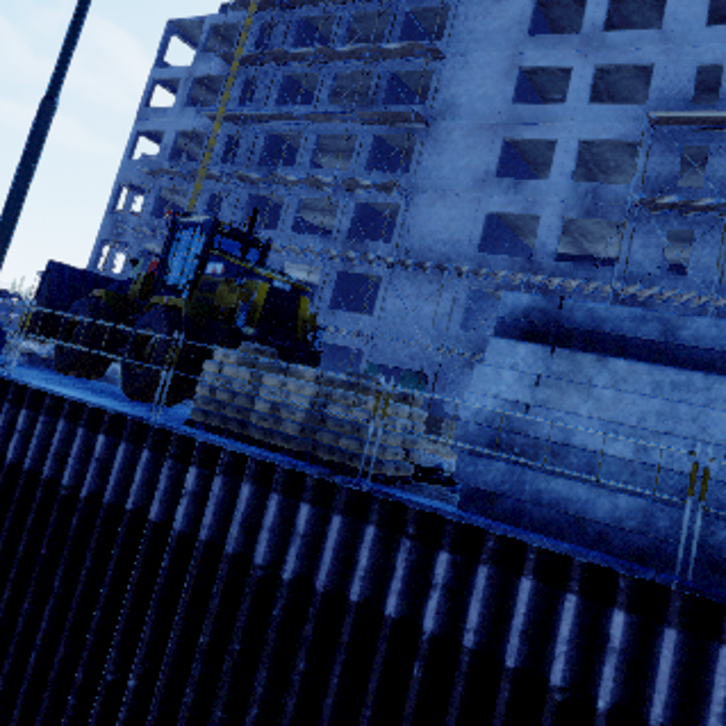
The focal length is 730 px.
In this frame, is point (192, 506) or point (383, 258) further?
point (383, 258)

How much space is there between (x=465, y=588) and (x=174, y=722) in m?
4.52

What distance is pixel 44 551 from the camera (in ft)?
39.1

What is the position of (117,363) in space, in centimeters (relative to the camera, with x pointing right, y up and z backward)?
(-1189, 19, -3702)

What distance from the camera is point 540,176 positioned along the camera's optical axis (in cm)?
4117

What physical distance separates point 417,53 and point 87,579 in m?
34.8

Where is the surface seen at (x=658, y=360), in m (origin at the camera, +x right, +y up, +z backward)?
(3.69, 0.05, -8.81)

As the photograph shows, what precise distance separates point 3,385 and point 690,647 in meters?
11.6

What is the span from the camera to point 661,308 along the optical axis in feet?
99.9

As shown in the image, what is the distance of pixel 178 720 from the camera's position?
398 inches

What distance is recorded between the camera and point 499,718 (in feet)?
25.8

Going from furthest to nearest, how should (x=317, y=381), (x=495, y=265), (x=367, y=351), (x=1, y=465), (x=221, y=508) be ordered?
1. (x=367, y=351)
2. (x=495, y=265)
3. (x=1, y=465)
4. (x=317, y=381)
5. (x=221, y=508)

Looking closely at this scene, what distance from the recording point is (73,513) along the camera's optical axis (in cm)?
1195

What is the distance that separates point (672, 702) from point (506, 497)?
2720mm

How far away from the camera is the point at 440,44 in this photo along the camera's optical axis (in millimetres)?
38895

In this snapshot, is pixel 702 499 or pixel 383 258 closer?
pixel 702 499

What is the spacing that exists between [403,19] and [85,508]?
37.0 meters

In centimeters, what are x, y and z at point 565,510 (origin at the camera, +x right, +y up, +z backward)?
(237, -168, -847)

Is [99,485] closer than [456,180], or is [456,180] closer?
[99,485]

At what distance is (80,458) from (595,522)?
7932 mm

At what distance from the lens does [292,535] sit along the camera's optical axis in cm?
968

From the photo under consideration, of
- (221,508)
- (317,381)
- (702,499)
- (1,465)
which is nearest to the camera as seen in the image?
(702,499)

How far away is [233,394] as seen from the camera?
12.1 m
